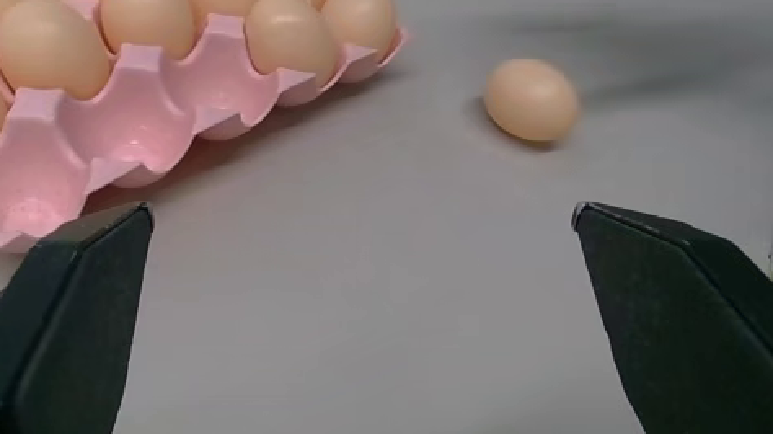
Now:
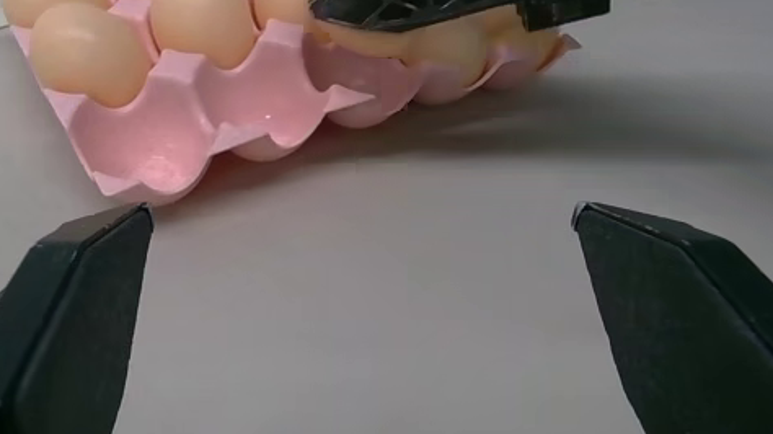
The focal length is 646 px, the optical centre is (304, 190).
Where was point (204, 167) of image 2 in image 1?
[83, 203]
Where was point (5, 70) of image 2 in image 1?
out of view
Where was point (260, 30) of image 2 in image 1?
[114, 55]
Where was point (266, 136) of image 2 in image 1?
[141, 164]
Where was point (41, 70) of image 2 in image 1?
out of view
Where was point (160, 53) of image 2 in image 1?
[14, 92]
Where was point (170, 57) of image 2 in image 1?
[26, 96]
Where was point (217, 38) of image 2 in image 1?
[73, 69]
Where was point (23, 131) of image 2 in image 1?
out of view
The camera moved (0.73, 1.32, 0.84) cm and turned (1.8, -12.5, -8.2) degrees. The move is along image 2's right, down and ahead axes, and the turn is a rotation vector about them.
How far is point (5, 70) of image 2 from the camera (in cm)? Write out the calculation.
Same point in image 1: out of view, so can't triangulate
Depth by eye ~ 28.8 cm
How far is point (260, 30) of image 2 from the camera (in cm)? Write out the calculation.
Same point in image 1: (114, 55)
Lens distortion: small
Without the rotation = (114, 55) rotated by (-1.8, 12.5, 8.2) degrees = (279, 66)
Shift in y = 66 - 30 = 36 px
Pixels from centre = 66 - 190 = -124 px
Depth = (focal length * move down - pixels from centre * move ahead) / shift = (646 * 1.32 - (-124) * 0.84) / 36 = (852.72 - (-104.16)) / 36 = 956.88 / 36 = 26.6 cm
